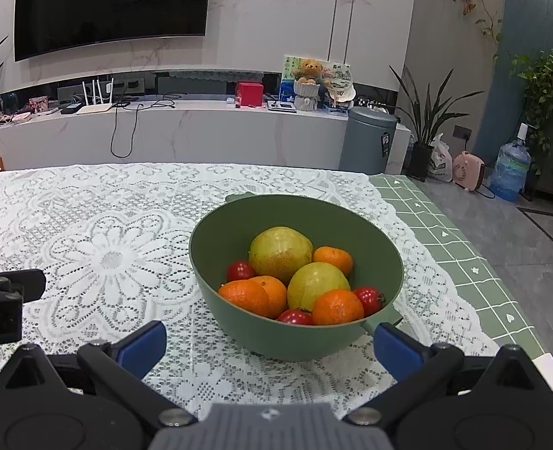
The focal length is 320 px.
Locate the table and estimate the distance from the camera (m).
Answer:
(434,236), 0.495 m

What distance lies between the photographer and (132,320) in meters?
0.291

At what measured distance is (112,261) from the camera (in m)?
0.357

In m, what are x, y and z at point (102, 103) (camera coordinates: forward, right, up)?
(1.561, -0.988, 0.713)

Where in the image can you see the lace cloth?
(104, 259)

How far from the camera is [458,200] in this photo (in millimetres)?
1734

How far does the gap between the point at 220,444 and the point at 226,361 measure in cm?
23.8

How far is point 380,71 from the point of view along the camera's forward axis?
1749mm

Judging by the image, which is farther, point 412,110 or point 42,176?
point 412,110

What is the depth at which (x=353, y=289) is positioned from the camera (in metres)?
0.340

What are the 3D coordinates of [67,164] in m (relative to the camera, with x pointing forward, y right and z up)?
(1.535, -1.180, 0.368)

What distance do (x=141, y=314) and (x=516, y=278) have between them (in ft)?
4.829

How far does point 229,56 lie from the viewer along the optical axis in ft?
5.330

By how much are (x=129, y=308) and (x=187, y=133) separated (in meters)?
1.426

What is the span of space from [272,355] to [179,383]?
8.4 cm

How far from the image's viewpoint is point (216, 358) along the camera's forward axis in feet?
0.875

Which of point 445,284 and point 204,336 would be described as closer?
point 204,336

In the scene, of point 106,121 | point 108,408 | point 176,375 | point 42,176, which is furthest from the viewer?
point 106,121

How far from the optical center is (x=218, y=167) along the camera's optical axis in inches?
24.65
